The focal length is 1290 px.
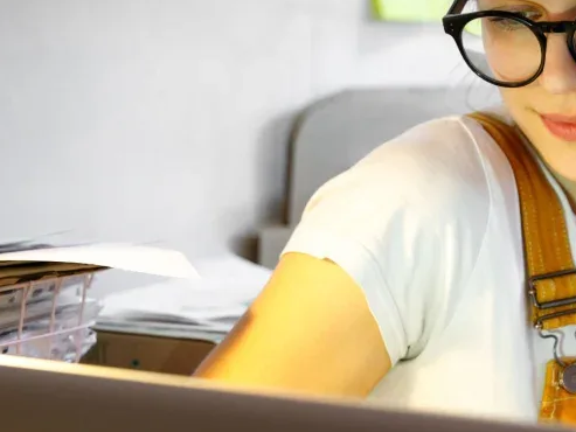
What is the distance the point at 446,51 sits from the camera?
208cm

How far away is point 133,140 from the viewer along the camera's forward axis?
1483mm

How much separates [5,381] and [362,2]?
1404mm

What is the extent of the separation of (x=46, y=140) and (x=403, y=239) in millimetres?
585

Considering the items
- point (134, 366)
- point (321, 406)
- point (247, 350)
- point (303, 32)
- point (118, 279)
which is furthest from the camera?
point (303, 32)

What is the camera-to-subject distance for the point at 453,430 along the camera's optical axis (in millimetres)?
441

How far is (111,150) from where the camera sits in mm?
1454

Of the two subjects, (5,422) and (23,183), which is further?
(23,183)

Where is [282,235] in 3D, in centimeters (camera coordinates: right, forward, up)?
(-1, 163, -2)

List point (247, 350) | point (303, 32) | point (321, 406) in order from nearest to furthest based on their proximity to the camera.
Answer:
point (321, 406) < point (247, 350) < point (303, 32)

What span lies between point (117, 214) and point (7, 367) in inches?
37.6

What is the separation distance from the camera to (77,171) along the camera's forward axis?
1414 millimetres

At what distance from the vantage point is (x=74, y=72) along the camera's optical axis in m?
1.40

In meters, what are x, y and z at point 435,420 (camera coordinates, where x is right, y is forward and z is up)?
(0.05, 0.44, -0.07)

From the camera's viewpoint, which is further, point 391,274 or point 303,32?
point 303,32

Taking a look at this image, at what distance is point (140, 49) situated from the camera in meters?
1.48

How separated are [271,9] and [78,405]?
1.22m

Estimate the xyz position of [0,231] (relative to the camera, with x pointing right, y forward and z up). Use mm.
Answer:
(-295, 1331, -16)

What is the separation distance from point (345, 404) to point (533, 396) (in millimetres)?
556

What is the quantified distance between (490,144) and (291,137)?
0.72 m

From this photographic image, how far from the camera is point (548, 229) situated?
3.27 ft

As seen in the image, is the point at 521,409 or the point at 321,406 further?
the point at 521,409

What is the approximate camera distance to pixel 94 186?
1.44 metres
